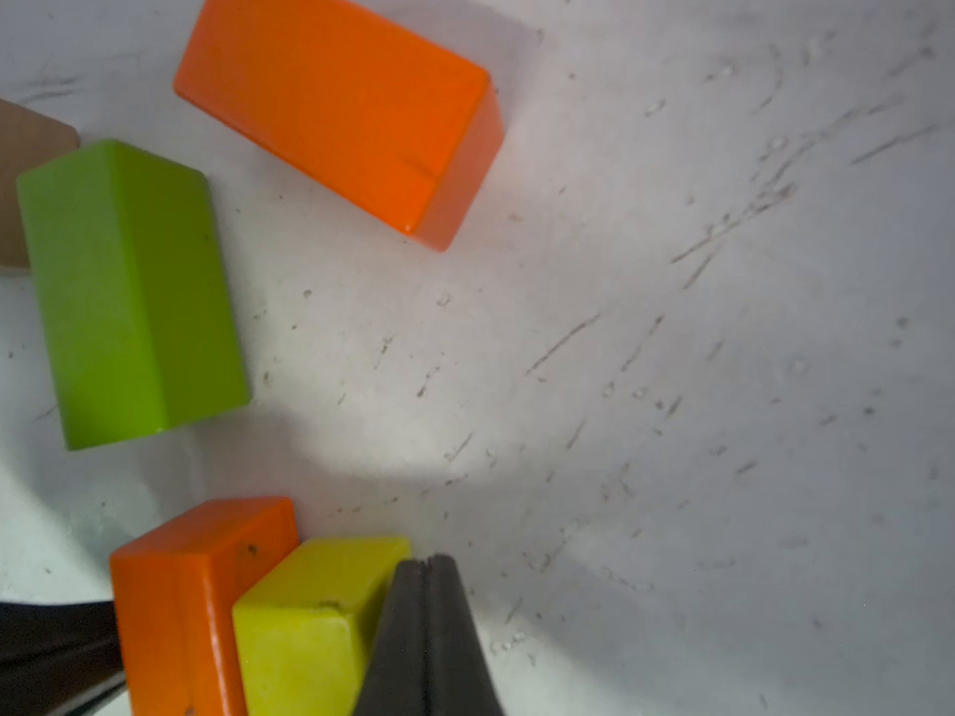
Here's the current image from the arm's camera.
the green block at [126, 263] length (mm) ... 59
